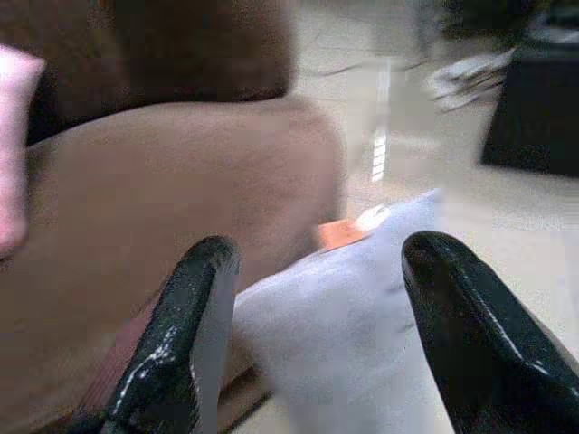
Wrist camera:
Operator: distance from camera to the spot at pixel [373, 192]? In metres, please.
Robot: 1.008 metres
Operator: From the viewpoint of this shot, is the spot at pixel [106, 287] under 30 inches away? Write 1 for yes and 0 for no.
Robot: 1
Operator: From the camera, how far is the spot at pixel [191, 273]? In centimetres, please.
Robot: 7.3 centimetres
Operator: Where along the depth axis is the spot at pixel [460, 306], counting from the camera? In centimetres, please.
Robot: 7.0 centimetres
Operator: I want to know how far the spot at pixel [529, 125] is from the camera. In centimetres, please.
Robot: 92.1 centimetres
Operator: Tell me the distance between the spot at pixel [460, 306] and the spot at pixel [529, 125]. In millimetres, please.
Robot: 1051 millimetres
